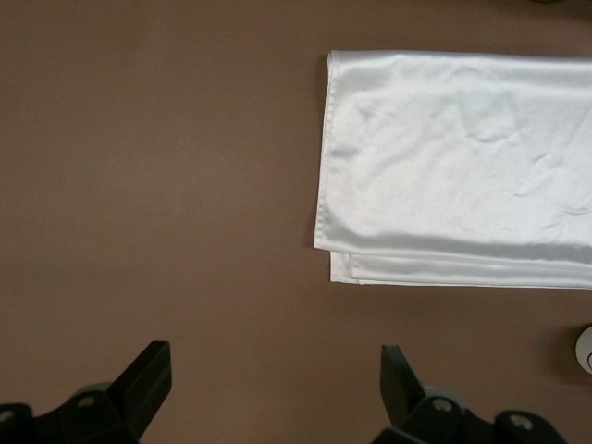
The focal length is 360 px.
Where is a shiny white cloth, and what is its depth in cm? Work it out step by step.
Position in the image: (457, 157)
Endpoints: (452, 284), (457, 54)
Size in the image = √((457 - 452)² + (284 - 54)²) = 230 px
Real size ≈ 35.7 cm
Depth = focal length × real size / size in the image = 360 × 35.7 / 230 = 55.9 cm
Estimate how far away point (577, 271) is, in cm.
56.1
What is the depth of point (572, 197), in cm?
56.1
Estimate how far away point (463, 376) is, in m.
0.583
